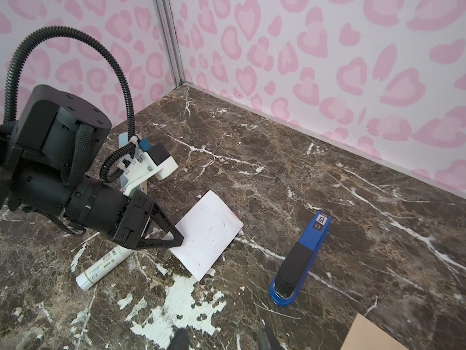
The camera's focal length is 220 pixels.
If the image is cropped to the columns between its left edge and the letter at column 208, row 233's center, is the blue stapler at column 300, row 261's center inside the crop? Return JSON.
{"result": "no"}
If the arm carries something sideways from the letter at column 208, row 233 to the blue stapler at column 300, row 261, which direction does it move across the picture, left or right? Return JSON.
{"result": "right"}
